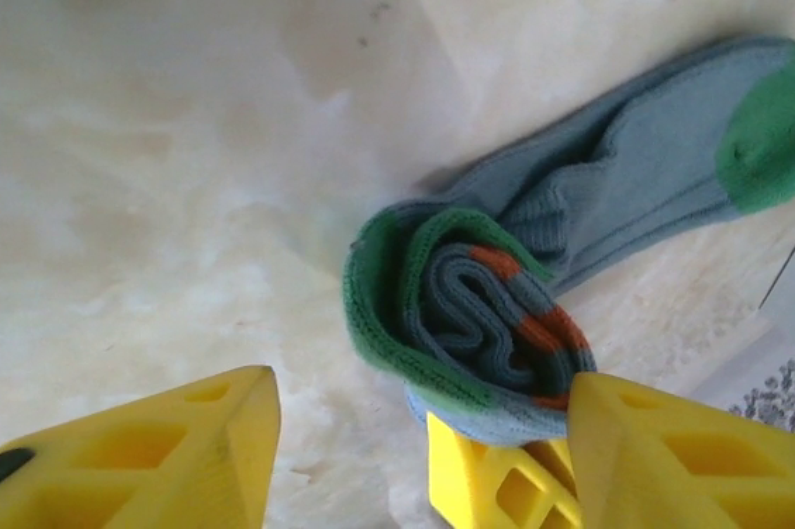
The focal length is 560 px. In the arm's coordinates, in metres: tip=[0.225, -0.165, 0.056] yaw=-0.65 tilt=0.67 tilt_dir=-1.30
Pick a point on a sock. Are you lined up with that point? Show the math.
Sock: pixel (712, 138)
Going straight down, the gripper lands at: (359, 295)
Offset right in the image ~ 0.124 m
Offset up in the image ~ -0.023 m (measured in the arm's xy plane; from this camera angle, the point appears above the landing spot)
Image right, in the arm's axes = (cos(yaw), sin(yaw)) = (cos(-0.65), sin(-0.65)) = (0.796, -0.605)
Image up, in the arm's axes = (-sin(yaw), cos(yaw)) = (0.605, 0.796)
Move = offset right * image right + offset up * image up = 0.124 * (0.796, -0.605) + (-0.023) * (0.605, 0.796) = (0.085, -0.093) m
Goal = tip + move = (0.225, -0.165) + (0.085, -0.093) = (0.310, -0.258) m
Length of the move = sqrt(0.085**2 + (-0.093)**2) = 0.126 m
Lined up (within 0.02 m)? 0.126 >= 0.02, so no
